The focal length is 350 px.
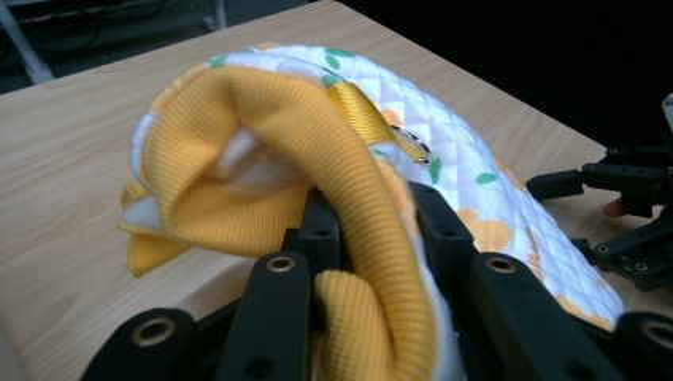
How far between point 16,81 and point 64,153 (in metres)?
1.375

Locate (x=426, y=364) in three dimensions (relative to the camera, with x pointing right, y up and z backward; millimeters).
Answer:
(17, -33, -65)

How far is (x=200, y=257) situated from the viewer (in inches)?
9.38

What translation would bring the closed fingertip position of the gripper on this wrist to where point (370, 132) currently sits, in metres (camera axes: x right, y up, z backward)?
(0.002, 0.028, -0.008)

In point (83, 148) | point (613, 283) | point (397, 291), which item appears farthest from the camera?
point (83, 148)

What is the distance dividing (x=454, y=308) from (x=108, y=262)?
235 millimetres

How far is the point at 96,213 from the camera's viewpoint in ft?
0.820

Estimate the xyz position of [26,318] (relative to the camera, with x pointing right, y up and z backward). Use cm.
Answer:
(-18.3, -7.5, -20.1)

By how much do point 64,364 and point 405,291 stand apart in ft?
0.707

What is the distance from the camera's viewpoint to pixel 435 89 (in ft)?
1.321

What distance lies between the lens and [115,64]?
36.0 centimetres

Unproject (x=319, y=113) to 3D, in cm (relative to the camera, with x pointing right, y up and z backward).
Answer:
(-0.4, 2.0, -9.1)

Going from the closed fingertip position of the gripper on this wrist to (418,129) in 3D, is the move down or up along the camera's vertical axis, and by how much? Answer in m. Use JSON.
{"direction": "up", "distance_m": 0.035}

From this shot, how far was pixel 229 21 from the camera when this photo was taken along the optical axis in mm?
1670

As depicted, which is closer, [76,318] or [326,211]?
[326,211]

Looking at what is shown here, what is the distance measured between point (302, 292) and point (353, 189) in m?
0.031

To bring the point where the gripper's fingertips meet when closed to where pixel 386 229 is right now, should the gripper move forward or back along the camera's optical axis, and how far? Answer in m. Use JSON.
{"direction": "back", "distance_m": 0.034}

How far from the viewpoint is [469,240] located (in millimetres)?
77

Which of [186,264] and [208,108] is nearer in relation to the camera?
[208,108]

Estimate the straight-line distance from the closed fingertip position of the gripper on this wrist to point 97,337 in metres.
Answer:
0.189

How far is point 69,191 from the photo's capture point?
259 mm

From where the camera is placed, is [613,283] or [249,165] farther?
[613,283]

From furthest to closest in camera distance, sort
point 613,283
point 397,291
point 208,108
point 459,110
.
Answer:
1. point 459,110
2. point 613,283
3. point 208,108
4. point 397,291

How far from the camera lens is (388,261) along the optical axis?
0.252 feet

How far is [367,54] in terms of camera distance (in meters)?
0.434

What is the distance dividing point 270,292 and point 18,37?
1.592m

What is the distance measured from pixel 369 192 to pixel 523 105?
0.400 metres
